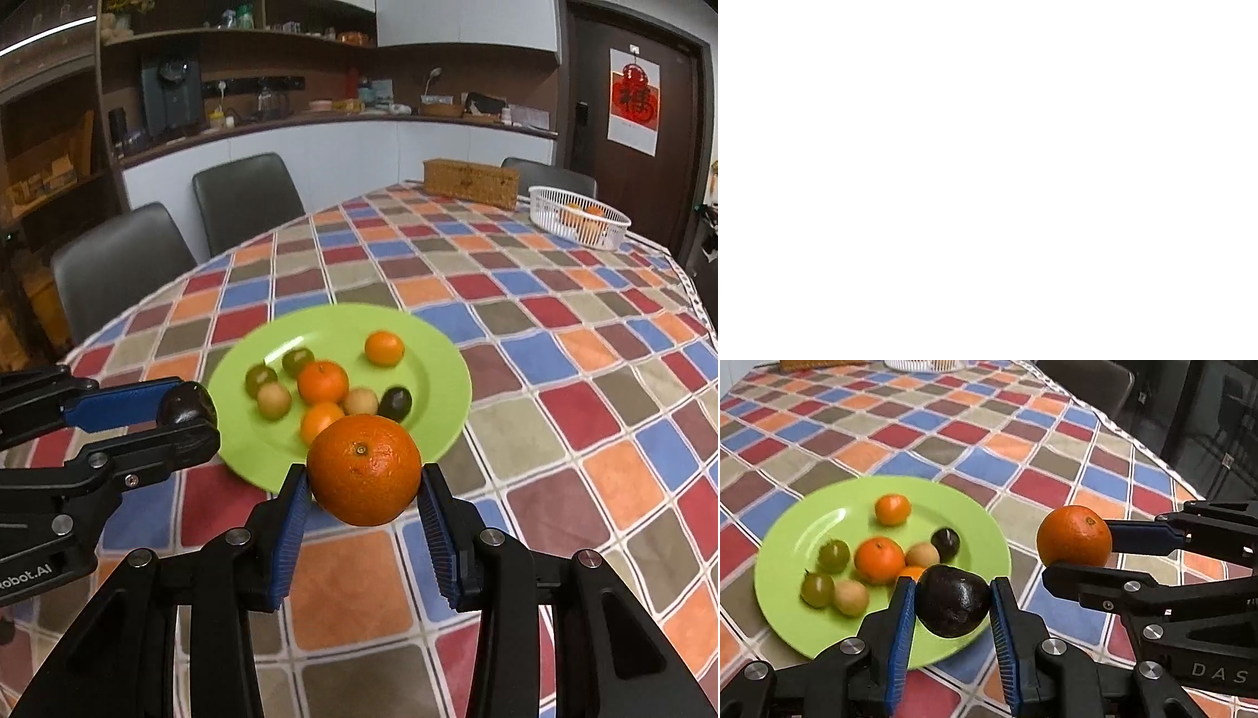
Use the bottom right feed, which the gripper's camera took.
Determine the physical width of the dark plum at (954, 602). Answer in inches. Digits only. 1.0
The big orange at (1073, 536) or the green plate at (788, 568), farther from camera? green plate
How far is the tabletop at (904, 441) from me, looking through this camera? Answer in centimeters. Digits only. 46.7
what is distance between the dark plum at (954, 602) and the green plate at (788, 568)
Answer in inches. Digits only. 7.9
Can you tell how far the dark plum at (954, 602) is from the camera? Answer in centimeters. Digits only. 10.9
